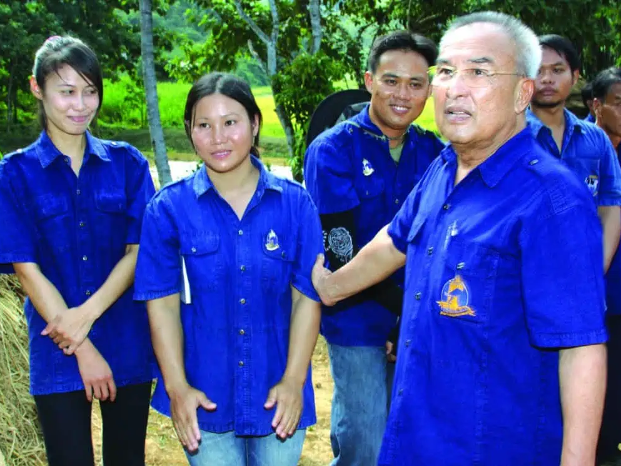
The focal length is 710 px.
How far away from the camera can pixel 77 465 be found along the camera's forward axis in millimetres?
2837

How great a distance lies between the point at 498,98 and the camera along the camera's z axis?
6.95ft

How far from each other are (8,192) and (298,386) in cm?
138

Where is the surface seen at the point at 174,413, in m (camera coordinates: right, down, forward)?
(-0.50, 0.66, 2.61)

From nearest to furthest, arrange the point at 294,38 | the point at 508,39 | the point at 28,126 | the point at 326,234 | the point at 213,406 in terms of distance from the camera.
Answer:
the point at 508,39 < the point at 213,406 < the point at 326,234 < the point at 294,38 < the point at 28,126

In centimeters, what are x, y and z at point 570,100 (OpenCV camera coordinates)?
(367, -188, 1009)

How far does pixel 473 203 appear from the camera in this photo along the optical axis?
2.10 metres

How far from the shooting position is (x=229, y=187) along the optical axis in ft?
8.97

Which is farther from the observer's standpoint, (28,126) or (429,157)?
(28,126)

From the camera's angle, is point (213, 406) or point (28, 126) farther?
point (28, 126)

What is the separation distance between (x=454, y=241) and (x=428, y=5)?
343 inches

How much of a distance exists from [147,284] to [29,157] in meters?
0.81

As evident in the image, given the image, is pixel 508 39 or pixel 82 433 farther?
pixel 82 433

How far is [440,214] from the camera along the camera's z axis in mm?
2200

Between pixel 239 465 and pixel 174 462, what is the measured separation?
196 cm

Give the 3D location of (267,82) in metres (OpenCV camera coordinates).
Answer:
(-0.59, -2.10, 9.92)

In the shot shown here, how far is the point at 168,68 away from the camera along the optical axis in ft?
39.3

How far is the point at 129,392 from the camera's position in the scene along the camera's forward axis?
120 inches

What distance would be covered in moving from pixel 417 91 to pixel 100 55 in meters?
21.9

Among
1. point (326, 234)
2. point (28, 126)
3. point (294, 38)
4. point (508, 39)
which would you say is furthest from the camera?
point (28, 126)

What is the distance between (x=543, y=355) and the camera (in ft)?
6.54

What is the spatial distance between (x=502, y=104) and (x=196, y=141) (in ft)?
3.79

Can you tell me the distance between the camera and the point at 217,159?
2651mm
